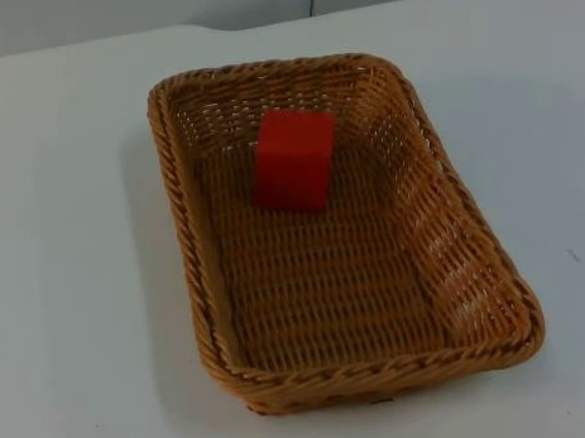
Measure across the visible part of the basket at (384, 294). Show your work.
True span: about 18.8 cm
Opposite edges: (183, 258), (471, 196)
Apparent span = sqrt((471 - 183)^2 + (258 - 196)^2) = 295 px
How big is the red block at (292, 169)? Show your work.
True span: about 6.7 cm
Opposite edges: (289, 208), (297, 110)
Apparent span = sqrt((297 - 289)^2 + (208 - 110)^2) = 98 px
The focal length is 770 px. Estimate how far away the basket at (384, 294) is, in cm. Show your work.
Distance from the camera = focal length * true span / apparent span = 770 * 18.8 / 295 = 49.1 cm
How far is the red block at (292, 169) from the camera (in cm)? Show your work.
Distance from the camera = focal length * true span / apparent span = 770 * 6.7 / 98 = 52.6 cm
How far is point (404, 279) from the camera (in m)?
0.508
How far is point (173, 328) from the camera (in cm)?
50.9
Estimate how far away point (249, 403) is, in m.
0.456
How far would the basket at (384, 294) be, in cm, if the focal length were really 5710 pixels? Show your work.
Distance from the camera = focal length * true span / apparent span = 5710 * 18.8 / 295 = 363.9 cm
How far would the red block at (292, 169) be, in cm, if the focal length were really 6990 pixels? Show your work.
Distance from the camera = focal length * true span / apparent span = 6990 * 6.7 / 98 = 477.9 cm
